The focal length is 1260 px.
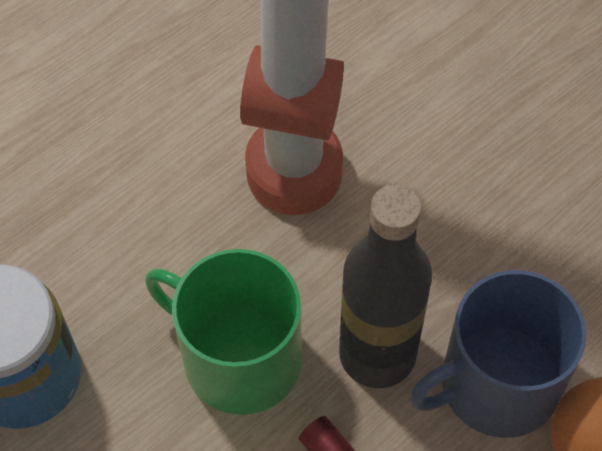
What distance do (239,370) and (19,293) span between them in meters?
0.162

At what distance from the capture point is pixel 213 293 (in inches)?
37.40

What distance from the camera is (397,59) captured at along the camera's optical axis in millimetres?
1100

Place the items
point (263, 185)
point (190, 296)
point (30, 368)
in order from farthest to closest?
1. point (263, 185)
2. point (190, 296)
3. point (30, 368)

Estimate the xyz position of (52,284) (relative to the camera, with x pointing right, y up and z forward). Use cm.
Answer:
(-19.8, -4.7, 99.8)

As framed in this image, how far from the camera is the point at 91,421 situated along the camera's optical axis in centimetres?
94.4

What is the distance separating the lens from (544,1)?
112.9 centimetres

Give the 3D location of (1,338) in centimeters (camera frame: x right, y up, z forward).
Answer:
(-20.4, -7.7, 85.6)

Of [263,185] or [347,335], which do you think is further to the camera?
[263,185]

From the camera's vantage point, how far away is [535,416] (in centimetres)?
90.3

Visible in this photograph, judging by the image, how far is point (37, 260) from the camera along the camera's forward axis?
1008 millimetres

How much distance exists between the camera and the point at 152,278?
916mm

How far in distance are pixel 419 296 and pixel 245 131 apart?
0.961 feet

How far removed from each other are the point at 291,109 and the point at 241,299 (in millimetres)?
158

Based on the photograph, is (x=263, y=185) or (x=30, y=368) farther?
(x=263, y=185)

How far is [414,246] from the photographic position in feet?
2.622

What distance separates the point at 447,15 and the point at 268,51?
0.294 metres
